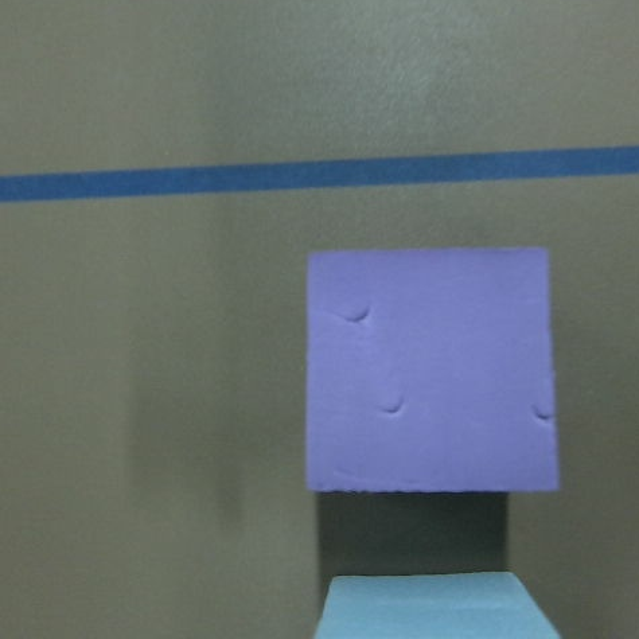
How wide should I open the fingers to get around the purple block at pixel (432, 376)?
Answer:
Roughly 2.4 inches.
